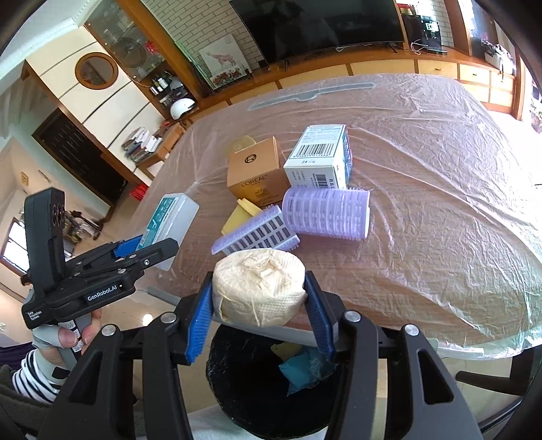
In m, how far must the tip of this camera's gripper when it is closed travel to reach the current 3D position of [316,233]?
0.067

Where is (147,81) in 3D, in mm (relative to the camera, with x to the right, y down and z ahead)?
(-1252, -1624, 1610)

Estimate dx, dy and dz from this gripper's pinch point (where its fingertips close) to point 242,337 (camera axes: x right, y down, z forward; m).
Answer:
(-0.037, 0.160, 0.213)

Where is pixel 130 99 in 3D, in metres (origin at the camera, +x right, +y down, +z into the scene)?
(-1.352, -1.338, 1.525)

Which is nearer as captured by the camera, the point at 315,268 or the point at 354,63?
the point at 315,268

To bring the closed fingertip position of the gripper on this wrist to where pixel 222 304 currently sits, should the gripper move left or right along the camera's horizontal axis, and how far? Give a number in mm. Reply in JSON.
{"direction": "left", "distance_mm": 21}

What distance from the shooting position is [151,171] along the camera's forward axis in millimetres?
1771

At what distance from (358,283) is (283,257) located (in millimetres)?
78

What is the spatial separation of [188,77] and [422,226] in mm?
2246

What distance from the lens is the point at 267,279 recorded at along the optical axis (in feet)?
0.330

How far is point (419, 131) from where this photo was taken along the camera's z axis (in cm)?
18.5

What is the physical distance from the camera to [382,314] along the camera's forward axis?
12.7 cm

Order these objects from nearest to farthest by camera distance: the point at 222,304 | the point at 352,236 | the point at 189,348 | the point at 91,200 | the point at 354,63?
the point at 189,348, the point at 222,304, the point at 352,236, the point at 354,63, the point at 91,200

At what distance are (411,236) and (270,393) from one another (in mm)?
365

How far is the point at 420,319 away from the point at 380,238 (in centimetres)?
7.6

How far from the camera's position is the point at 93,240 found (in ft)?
8.840

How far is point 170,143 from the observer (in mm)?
1650

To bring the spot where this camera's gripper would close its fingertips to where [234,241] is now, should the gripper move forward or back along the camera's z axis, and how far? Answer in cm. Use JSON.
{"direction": "forward", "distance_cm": 4.5}

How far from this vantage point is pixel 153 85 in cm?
165.6

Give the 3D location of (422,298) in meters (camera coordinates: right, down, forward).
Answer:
(0.121, 0.053, 0.116)

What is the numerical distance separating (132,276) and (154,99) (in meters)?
2.453

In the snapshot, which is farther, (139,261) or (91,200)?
(91,200)

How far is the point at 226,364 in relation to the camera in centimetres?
30.4

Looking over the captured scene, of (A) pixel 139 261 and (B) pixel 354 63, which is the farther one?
(B) pixel 354 63

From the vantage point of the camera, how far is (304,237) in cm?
18.9

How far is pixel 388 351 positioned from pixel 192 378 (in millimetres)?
1099

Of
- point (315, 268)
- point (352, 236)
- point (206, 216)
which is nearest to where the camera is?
point (352, 236)
